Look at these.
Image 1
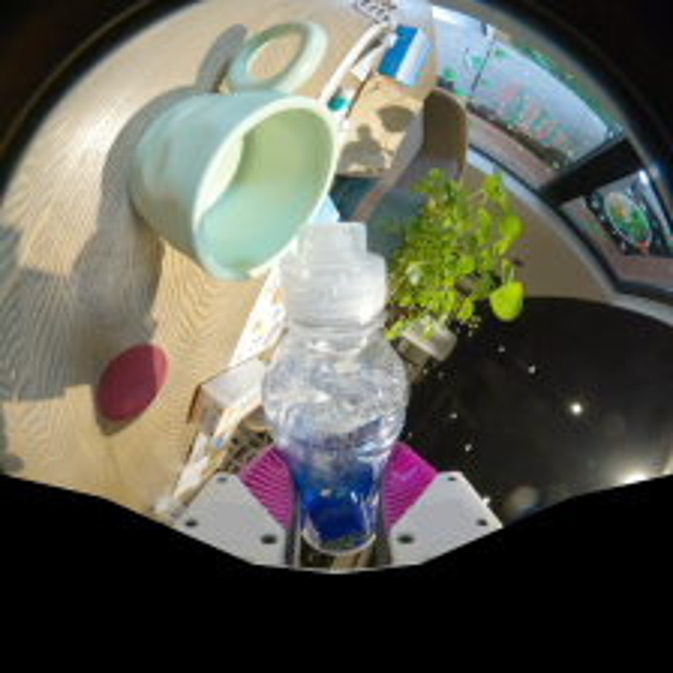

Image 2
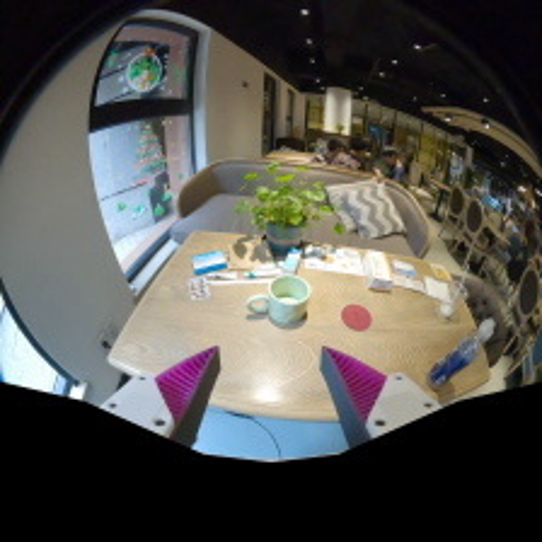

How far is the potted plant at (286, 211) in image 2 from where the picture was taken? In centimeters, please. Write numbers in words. Sixty-three centimetres.
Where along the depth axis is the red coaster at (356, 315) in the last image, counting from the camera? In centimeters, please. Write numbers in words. Fifty-four centimetres.
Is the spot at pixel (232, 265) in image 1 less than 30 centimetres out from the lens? Yes.
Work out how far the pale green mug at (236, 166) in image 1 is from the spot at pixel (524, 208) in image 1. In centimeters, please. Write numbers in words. One hundred eighty-seven centimetres.
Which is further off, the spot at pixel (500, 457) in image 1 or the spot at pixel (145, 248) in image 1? The spot at pixel (500, 457) in image 1.
